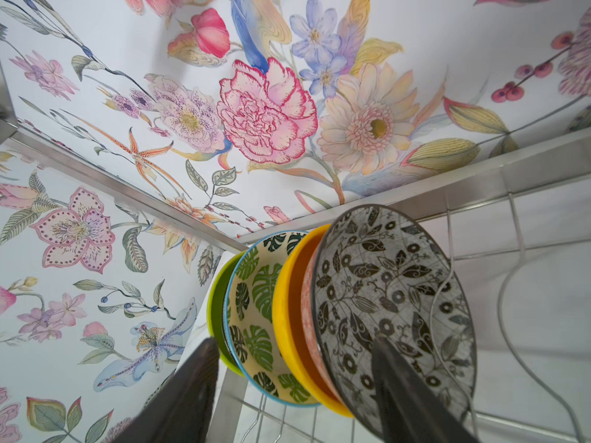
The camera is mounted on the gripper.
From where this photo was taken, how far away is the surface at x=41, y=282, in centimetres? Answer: ~49.4 centimetres.
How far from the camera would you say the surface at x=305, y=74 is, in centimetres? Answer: ~24.4 centimetres.
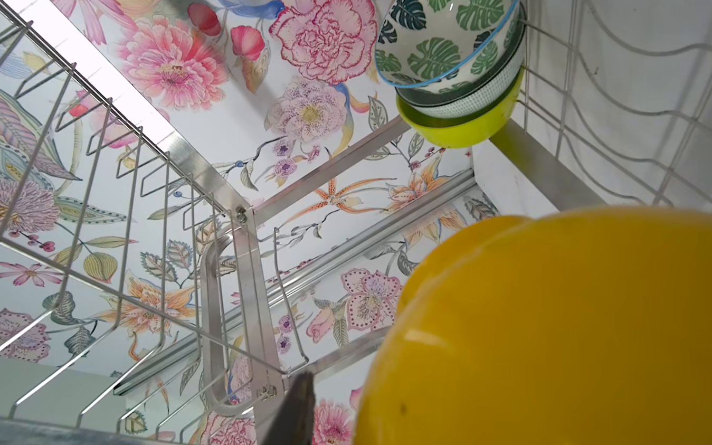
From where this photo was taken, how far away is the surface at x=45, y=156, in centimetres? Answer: ~42.0 centimetres.
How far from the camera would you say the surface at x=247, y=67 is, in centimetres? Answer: ~43.7 centimetres.
